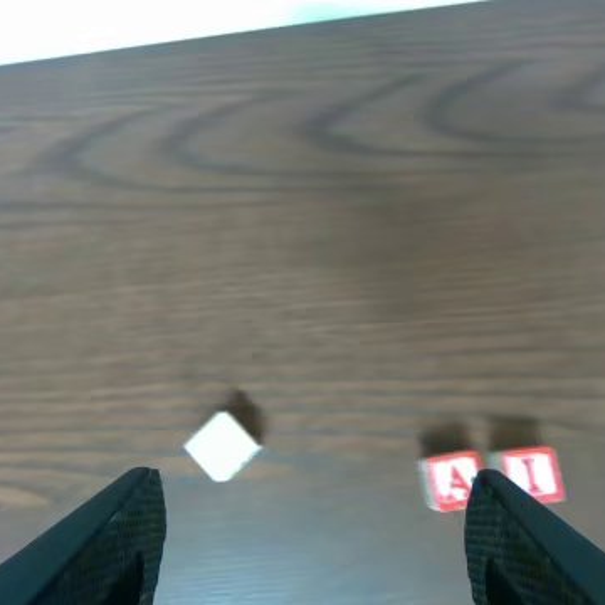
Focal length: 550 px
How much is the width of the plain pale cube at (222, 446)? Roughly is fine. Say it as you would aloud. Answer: Thirty-three millimetres.
